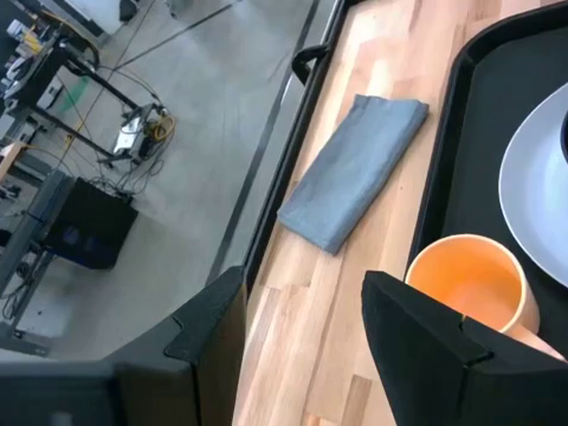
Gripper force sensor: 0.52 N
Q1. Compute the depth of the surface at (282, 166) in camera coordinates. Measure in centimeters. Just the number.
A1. 61.4

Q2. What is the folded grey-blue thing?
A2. It is a folded cloth.

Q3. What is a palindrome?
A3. A palindrome is a word or phrase that reads the same forwards and backwards.

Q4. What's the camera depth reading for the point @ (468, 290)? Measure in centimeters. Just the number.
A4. 36.1

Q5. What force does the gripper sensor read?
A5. 0.52 N

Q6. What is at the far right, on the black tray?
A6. It is a pale, round plate that is partly out of view.

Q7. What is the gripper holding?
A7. Nothing, it's empty.

